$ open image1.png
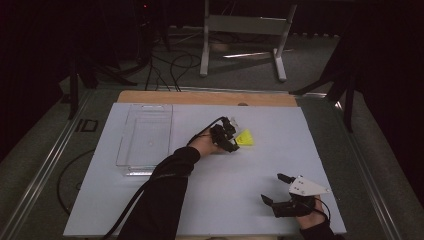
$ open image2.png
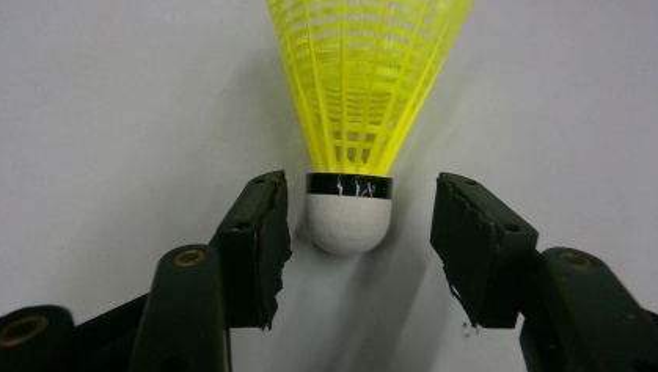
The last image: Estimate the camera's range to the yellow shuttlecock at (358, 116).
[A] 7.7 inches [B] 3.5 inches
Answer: [B] 3.5 inches
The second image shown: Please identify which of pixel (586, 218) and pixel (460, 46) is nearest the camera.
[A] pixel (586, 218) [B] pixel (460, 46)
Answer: [A] pixel (586, 218)
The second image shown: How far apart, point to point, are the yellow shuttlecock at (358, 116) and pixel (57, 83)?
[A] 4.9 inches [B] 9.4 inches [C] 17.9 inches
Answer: [A] 4.9 inches
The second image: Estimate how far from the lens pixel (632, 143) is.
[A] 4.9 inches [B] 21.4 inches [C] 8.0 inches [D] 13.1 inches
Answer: [A] 4.9 inches
